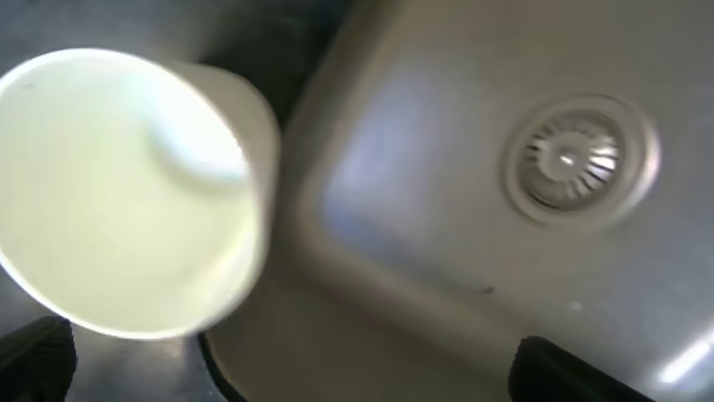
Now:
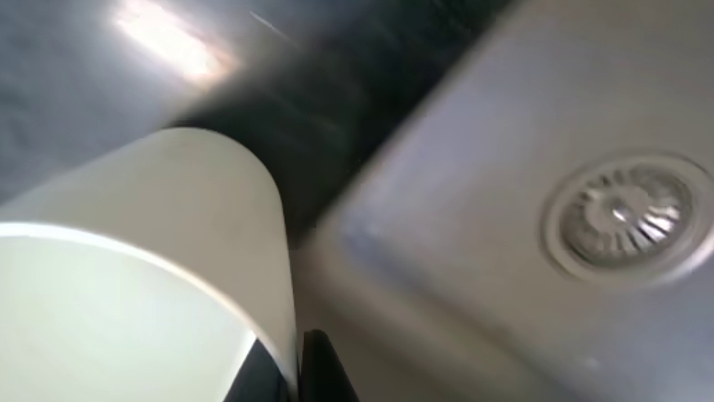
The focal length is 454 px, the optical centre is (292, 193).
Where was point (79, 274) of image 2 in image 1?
[110, 157]
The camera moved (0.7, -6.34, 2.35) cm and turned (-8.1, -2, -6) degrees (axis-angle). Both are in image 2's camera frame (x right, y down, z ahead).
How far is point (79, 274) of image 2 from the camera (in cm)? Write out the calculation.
Match in image 1: (110, 157)
Lens distortion: small
Without the rotation = (110, 157) rotated by (8.1, 2, 6) degrees = (132, 74)
Disparity in y = 74 − 274 = -200 px
Pixels from centre = 74 − 193 = -119 px
Depth = (focal length × move down − pixels from centre × move ahead) ÷ disparity = (454 × (-6.34) − (-119) × 2.35) ÷ (-200) = (-2878.36 − (-279.65)) ÷ (-200) = -2598.71 ÷ (-200) = 13.0 cm
